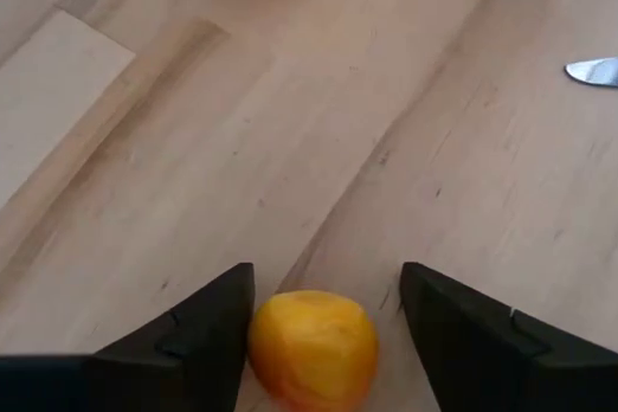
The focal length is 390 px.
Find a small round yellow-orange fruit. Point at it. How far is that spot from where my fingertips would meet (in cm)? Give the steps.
Where the fingertips would meet: at (331, 284), depth ≈ 11.0 cm
Small round yellow-orange fruit: at (313, 347), depth ≈ 8.1 cm
Forward = object depth − fingertip depth = 8.1 − 11.0 = -2.9 cm
Right of the fingertips ≈ -0.6 cm
Down from the fingertips ≈ 0.9 cm
Straight-line distance = √(forward² + right² + down²) = √((-2.9)² + (-0.6)² + 0.9²) = 3.1 cm
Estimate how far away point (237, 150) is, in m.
0.111
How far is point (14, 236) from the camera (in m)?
0.117
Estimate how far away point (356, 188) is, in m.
0.106
